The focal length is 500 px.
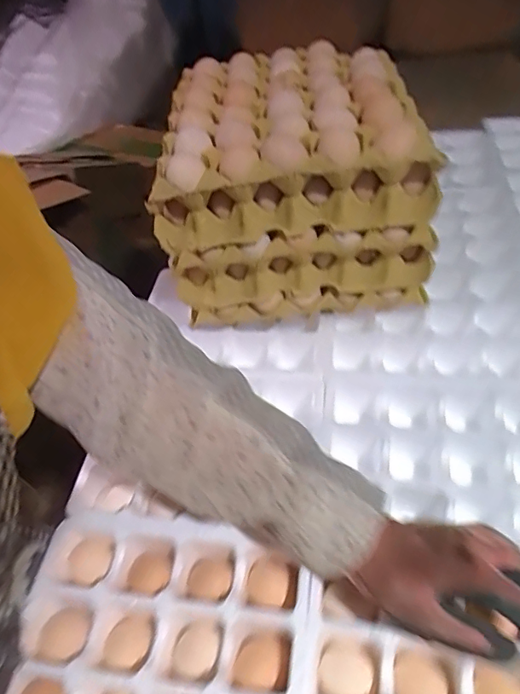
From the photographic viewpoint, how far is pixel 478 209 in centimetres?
66.6

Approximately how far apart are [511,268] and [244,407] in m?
0.42

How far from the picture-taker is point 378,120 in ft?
1.50

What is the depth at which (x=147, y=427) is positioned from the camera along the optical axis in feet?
1.16

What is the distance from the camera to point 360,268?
0.55 meters

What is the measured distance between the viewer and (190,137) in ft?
1.63

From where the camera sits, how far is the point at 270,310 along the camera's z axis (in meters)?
0.58

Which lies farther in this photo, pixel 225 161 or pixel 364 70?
pixel 364 70

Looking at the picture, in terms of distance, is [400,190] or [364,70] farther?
[364,70]

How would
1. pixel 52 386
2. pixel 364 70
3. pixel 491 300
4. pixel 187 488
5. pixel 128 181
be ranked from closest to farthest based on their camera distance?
pixel 52 386 → pixel 187 488 → pixel 364 70 → pixel 491 300 → pixel 128 181

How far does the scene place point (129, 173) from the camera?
1.55 metres

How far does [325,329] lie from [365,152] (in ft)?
0.72

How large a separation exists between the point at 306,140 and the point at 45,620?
484 mm

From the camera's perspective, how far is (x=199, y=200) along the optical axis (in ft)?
1.54

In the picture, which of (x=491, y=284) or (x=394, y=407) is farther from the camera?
(x=491, y=284)

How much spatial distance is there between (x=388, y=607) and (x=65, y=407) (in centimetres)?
25.0

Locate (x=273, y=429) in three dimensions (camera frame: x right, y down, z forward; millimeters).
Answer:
(10, 61, 372)

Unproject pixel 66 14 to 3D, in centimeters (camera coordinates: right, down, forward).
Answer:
(-74.6, -127.6, 193.7)

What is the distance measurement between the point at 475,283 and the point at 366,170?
24.4cm

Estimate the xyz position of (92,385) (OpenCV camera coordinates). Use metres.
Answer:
(-0.107, 0.025, 0.321)

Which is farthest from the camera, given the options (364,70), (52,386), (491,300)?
(491,300)

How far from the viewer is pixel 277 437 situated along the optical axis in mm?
369

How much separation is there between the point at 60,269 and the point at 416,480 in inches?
14.22
